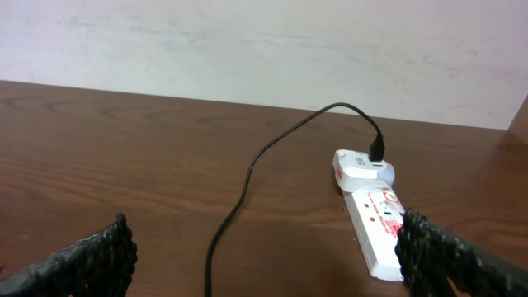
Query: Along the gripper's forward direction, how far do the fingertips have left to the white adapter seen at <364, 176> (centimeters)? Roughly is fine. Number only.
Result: 22
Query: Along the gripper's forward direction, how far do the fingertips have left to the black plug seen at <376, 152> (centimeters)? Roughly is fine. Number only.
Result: 24
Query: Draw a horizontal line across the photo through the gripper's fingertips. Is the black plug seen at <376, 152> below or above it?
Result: Above
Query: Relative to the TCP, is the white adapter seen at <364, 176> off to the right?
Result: Yes
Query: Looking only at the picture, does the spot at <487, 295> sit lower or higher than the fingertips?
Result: Lower
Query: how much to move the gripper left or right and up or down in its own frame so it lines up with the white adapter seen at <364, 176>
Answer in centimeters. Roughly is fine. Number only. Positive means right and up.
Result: (13, -10)
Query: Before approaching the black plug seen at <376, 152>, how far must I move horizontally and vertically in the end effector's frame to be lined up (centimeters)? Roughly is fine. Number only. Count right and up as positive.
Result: (15, -8)
